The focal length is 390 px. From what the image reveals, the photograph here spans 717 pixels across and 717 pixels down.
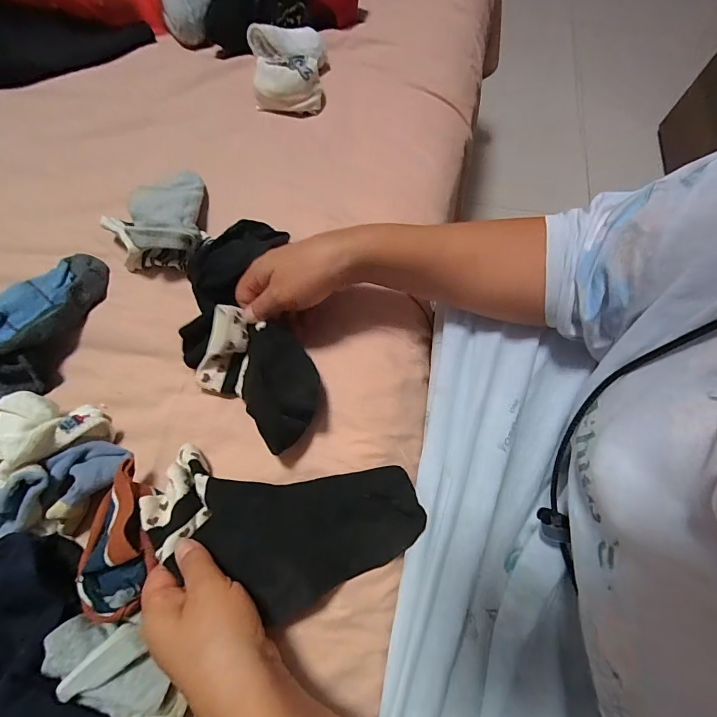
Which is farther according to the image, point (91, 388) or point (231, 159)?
point (231, 159)

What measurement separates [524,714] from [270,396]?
32.0 cm

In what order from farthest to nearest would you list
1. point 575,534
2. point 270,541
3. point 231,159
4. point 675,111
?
point 675,111 > point 231,159 > point 575,534 > point 270,541

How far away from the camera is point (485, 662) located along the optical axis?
0.318 m

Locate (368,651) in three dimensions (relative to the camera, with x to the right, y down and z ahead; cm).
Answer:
(0.8, 23.1, 30.4)

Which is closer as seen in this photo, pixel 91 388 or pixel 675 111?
pixel 91 388

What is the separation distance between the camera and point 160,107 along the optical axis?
0.482 m

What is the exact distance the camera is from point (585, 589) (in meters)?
0.278

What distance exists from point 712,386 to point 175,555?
35.8 cm

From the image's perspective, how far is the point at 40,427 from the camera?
0.296 meters

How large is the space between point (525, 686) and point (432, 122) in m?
0.602

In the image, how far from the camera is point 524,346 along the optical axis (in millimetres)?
371

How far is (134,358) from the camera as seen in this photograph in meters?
0.368

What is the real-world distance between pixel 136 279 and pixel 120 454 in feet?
0.583

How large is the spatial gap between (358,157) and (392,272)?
214 millimetres

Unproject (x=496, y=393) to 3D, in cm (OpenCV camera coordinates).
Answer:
(12.8, 3.3, 36.0)

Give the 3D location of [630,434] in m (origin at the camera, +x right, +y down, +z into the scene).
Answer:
(0.183, 0.051, 0.259)

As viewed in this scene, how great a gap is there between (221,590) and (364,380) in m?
0.196

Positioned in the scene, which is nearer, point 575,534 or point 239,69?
point 575,534

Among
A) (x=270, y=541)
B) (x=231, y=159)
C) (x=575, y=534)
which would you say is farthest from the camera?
(x=231, y=159)

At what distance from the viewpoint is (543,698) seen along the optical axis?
1.026ft

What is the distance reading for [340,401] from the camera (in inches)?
13.77

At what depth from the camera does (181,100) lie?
48.9 centimetres
